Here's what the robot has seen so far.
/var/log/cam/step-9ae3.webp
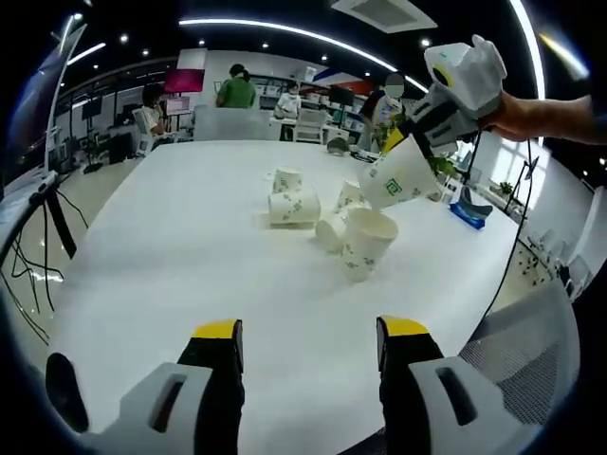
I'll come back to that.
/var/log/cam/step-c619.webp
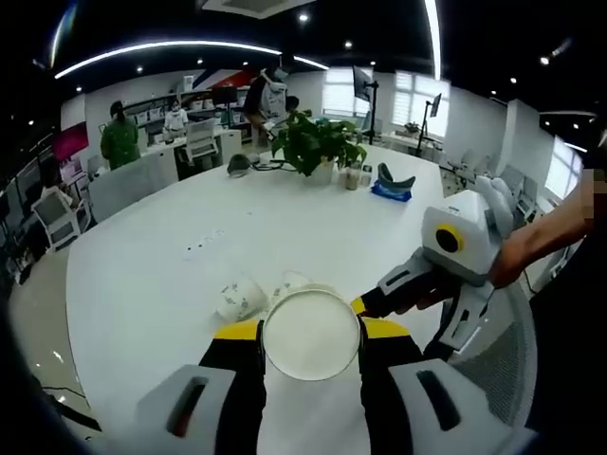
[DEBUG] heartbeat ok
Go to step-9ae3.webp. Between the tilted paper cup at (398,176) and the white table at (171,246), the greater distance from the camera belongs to the white table.
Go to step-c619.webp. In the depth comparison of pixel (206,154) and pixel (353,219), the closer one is pixel (353,219).
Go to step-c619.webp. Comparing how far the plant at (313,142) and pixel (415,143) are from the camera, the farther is pixel (415,143).
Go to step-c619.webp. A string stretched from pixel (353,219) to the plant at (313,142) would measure 32 centimeters.
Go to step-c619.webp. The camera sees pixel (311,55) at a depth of 392 centimeters.
